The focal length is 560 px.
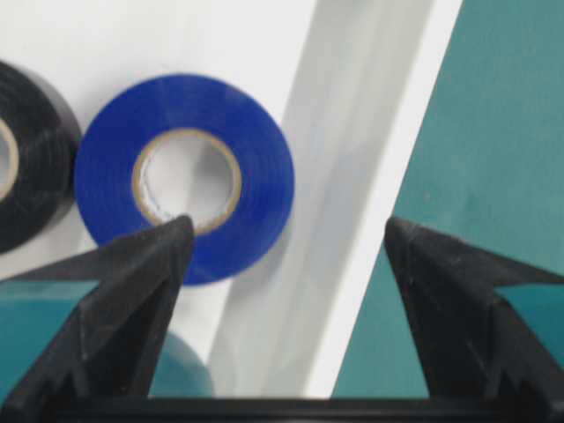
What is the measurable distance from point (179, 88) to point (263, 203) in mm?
48

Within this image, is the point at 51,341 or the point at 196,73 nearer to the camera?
the point at 51,341

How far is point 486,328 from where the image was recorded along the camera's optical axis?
0.097 m

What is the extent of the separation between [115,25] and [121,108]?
3.7cm

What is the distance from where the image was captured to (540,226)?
0.236 meters

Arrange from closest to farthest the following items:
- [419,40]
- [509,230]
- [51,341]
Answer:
[51,341], [419,40], [509,230]

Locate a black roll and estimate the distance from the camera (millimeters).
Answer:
(35, 176), 191 millimeters

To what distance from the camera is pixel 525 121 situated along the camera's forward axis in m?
0.230

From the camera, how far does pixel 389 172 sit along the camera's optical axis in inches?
7.32

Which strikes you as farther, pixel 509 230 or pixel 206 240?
pixel 509 230

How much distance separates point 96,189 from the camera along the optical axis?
19.3 cm

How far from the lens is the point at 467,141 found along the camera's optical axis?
0.229 metres

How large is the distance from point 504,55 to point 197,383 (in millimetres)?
172

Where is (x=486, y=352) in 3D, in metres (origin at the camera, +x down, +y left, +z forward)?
(0.026, -0.035, 0.098)

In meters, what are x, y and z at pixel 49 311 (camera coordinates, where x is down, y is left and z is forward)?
(0.019, 0.039, 0.096)

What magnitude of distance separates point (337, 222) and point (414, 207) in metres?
0.046

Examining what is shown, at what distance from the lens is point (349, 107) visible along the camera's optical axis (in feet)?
0.696

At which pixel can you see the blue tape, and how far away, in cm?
[265,185], 19.9 cm

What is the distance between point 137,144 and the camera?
0.634 ft
